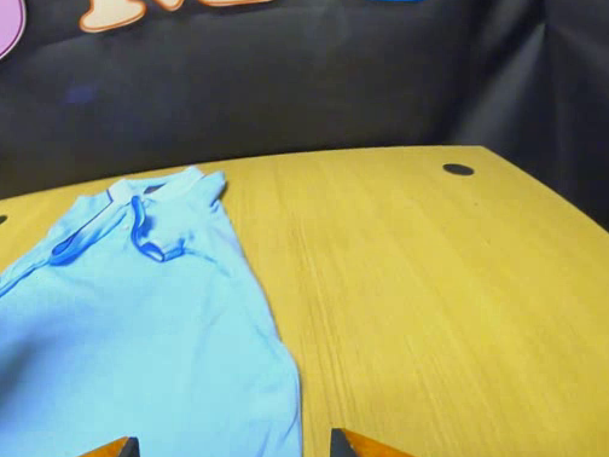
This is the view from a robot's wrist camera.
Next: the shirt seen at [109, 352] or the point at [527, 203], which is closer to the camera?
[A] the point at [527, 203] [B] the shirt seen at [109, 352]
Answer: [B] the shirt seen at [109, 352]
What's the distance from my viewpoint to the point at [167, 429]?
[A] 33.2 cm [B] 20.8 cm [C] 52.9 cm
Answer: [B] 20.8 cm
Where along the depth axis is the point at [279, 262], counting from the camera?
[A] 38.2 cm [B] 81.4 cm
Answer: [A] 38.2 cm
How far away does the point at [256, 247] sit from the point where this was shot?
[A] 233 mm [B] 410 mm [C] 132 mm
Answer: [B] 410 mm
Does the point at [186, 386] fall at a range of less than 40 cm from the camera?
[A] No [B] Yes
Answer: [B] Yes
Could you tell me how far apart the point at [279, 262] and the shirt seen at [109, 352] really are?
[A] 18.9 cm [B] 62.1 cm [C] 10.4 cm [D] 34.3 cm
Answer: [A] 18.9 cm
